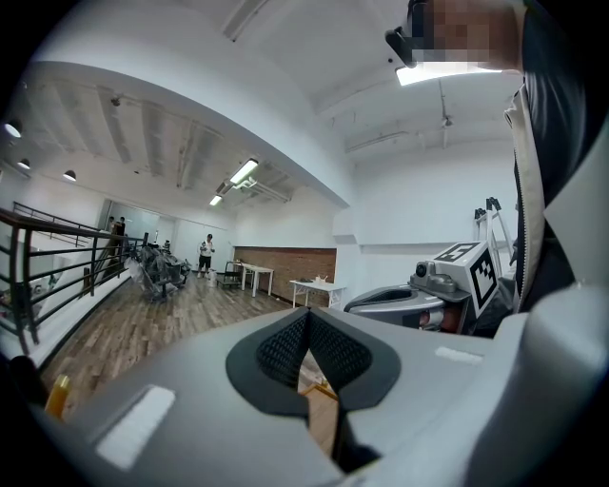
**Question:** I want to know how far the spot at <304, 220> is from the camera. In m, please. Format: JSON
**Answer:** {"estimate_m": 3.45}

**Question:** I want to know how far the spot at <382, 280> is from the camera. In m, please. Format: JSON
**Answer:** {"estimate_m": 2.11}

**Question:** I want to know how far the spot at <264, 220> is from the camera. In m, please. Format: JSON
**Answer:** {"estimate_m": 4.68}

